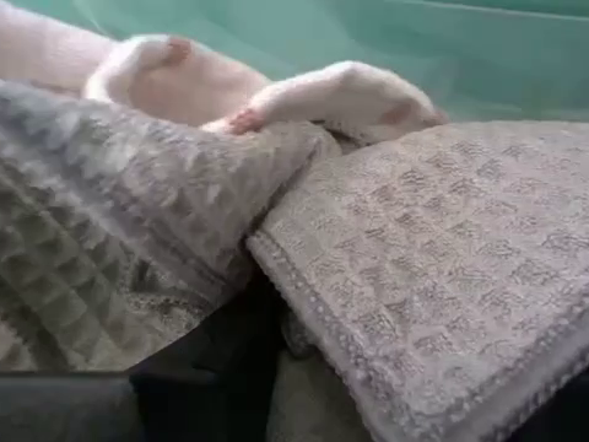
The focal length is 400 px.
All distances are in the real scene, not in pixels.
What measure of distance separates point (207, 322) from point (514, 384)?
51 millimetres

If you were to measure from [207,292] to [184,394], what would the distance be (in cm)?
3.8

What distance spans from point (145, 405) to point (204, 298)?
0.151ft

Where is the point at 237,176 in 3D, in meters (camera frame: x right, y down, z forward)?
(-0.012, -0.009, 0.082)

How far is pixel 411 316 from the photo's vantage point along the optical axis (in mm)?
59

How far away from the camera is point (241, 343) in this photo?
6.7 cm

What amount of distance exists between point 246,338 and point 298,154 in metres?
0.043

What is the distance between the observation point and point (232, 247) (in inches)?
3.29

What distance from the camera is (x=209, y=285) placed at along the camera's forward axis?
82mm

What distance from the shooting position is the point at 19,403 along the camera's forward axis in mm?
37

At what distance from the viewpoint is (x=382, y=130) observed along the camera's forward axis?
10.6 centimetres

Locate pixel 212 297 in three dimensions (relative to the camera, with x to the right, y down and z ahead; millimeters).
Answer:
(-17, 16, 83)

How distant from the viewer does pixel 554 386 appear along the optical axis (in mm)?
48

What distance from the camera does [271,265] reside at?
0.075 meters

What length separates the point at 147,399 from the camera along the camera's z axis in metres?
0.037

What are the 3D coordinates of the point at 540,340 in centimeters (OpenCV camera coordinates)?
(3.2, 1.5, 4.9)
